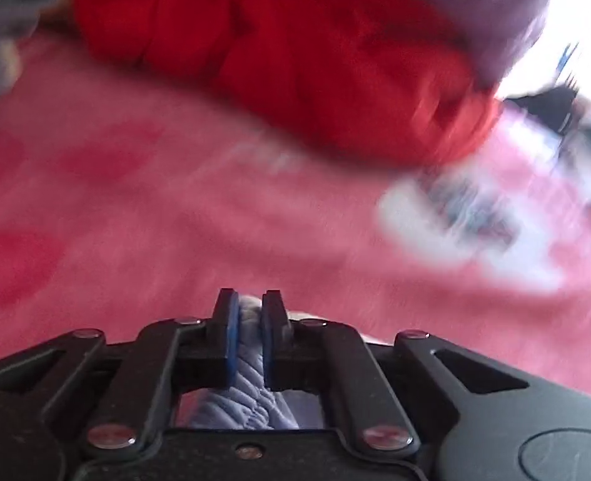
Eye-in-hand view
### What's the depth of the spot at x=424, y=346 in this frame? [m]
roughly 0.093 m

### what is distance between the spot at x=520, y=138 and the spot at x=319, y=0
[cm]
roughly 49.3 cm

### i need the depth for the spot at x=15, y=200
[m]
roughly 0.195 m

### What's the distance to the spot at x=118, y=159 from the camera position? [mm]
roughly 247 mm

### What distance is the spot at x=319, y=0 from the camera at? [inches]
roughly 14.2 in

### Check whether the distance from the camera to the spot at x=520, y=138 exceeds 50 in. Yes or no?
no

